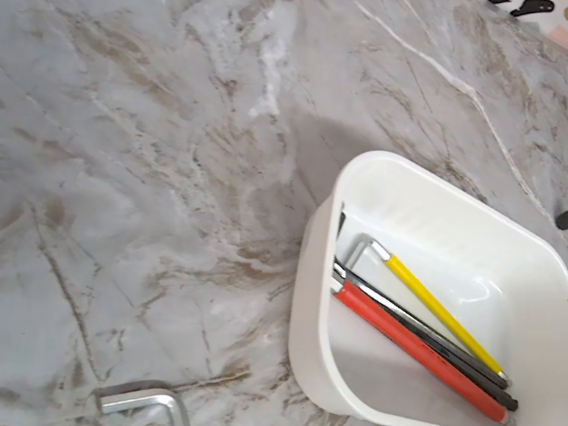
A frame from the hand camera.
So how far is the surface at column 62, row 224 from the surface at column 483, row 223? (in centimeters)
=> 27.2 cm
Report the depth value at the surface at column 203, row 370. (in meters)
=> 0.285 m
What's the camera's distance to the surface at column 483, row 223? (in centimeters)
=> 35.9 cm
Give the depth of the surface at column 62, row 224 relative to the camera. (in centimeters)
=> 28.3 cm
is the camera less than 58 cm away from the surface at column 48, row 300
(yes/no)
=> yes
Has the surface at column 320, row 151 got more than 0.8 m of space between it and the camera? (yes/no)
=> no
